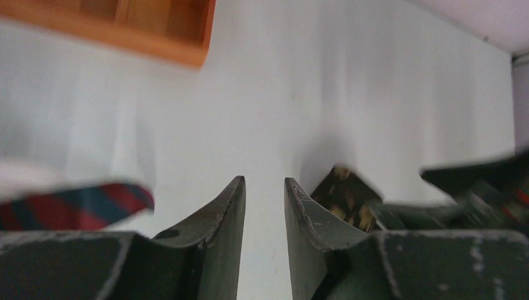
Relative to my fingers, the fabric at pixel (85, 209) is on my left.
